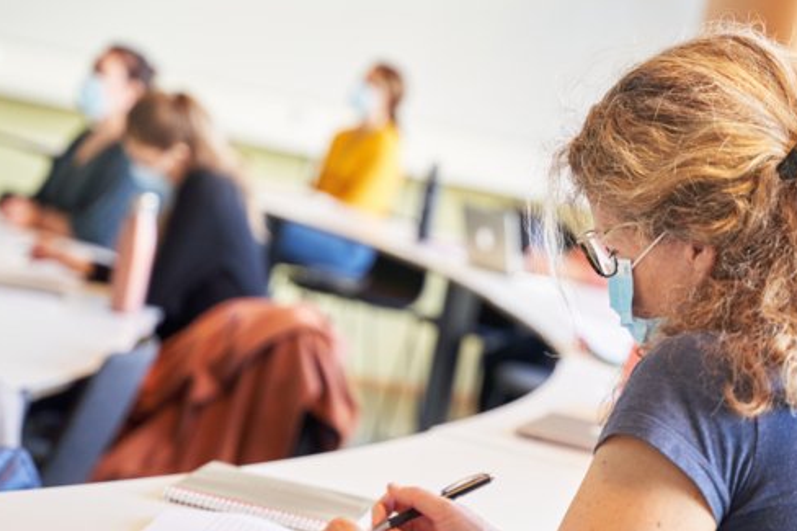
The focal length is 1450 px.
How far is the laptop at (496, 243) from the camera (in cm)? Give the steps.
Edges: (493, 208), (493, 271)
Actual span ≈ 24.5 cm
Apparent span = 271 − 208 = 63 px
Depth = focal length × actual span / apparent span = 1450 × 24.5 / 63 = 563.9 cm
